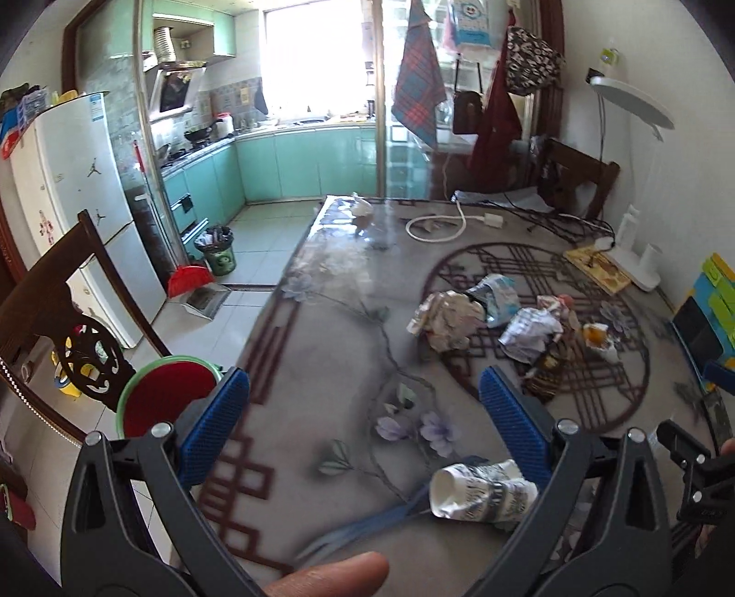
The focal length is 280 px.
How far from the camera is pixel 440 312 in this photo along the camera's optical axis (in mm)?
319

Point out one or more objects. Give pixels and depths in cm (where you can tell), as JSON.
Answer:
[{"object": "white cable", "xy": [437, 225]}, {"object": "crushed white carton", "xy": [483, 489], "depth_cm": 17.0}, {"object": "glass-topped patterned table", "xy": [331, 348]}]

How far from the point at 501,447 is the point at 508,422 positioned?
218mm

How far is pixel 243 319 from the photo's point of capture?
4.766 ft

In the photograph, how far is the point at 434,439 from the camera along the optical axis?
25.4cm

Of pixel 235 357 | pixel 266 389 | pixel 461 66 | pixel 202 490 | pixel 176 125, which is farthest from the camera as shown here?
pixel 176 125

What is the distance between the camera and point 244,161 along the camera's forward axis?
244.2 cm

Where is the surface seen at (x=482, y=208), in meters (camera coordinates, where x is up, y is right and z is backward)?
(0.212, 0.308, -0.683)

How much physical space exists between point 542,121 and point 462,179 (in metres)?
0.480

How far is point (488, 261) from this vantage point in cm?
49.6

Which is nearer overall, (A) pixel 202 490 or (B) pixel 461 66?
(A) pixel 202 490

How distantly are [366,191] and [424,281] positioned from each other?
2384 mm

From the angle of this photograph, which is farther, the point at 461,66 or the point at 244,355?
the point at 461,66

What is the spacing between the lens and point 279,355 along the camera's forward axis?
1.133 ft

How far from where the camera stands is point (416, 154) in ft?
3.650

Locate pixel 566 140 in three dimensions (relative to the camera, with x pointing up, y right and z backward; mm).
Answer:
(597, 808, -813)

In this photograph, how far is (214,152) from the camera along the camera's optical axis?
1.998 m

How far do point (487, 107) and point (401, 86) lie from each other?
1.120ft
